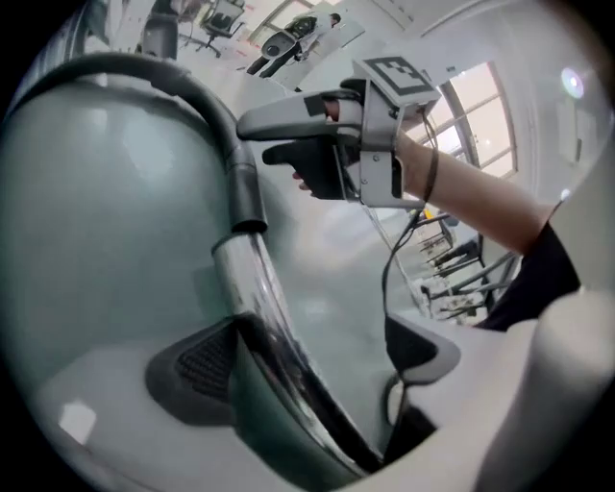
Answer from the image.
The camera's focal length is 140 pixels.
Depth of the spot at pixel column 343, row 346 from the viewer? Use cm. 15.9 centimeters, roughly.
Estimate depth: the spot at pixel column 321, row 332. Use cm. That's 14.7 centimeters.
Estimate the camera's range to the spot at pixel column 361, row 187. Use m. About 0.133 meters from the camera.
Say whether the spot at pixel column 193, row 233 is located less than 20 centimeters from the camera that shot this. Yes
